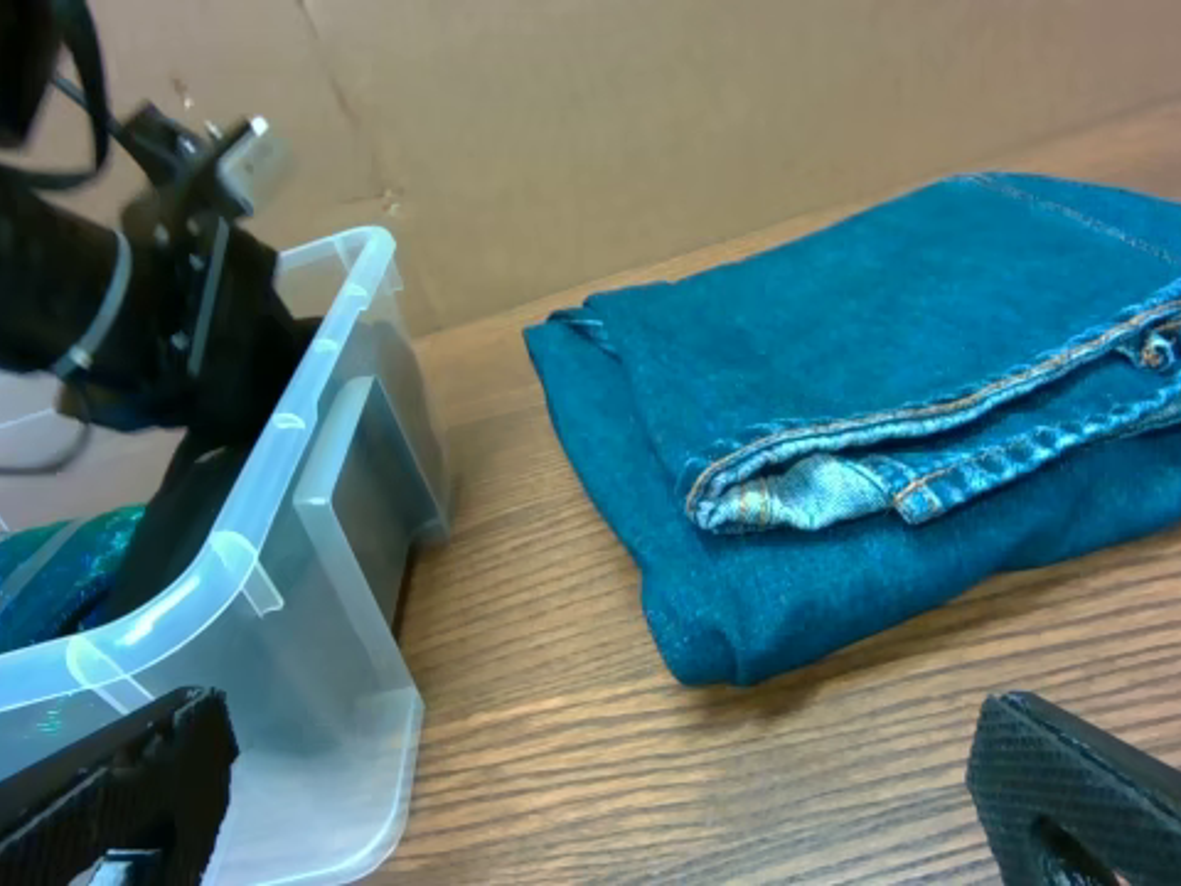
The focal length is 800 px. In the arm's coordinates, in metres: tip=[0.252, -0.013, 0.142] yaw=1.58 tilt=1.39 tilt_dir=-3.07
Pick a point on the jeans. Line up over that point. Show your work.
Jeans: pixel (978, 422)
Going straight down, the gripper lands: below the picture
Offset right in the picture ≈ 0.105 m
Offset up in the picture ≈ 0.177 m
Picture right, in the arm's axes = (cos(yaw), sin(yaw)) = (cos(1.58), sin(1.58)) = (-0.009, 1.000)
Picture up, in the arm's axes = (-sin(yaw), cos(yaw)) = (-1.000, -0.009)
Move = offset right × picture right + offset up × picture up = 0.105 × (-0.009, 1.000) + 0.177 × (-1.000, -0.009) = (-0.178, 0.103) m
Goal = tip + move = (0.252, -0.013) + (-0.178, 0.103) = (0.074, 0.090) m
Length of the move = √((-0.178)² + 0.103²) = 0.206 m
Lined up already (within 0.02 m)? 0.206 ≥ 0.02, so no
